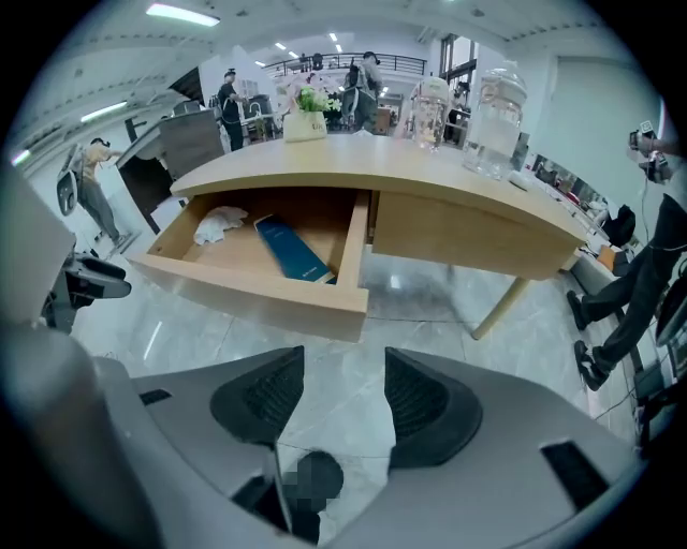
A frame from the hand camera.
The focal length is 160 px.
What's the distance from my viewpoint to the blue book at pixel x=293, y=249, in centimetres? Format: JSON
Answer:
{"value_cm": 20.4}
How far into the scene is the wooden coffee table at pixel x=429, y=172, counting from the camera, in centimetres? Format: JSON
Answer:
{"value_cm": 16.2}
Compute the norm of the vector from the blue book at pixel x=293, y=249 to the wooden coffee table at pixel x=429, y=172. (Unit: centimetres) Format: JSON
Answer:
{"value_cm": 19.4}
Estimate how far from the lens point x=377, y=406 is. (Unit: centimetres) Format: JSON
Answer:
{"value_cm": 34.9}
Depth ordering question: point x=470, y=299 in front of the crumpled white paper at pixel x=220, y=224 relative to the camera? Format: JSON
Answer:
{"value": false}
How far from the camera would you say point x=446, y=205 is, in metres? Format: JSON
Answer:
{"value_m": 0.152}
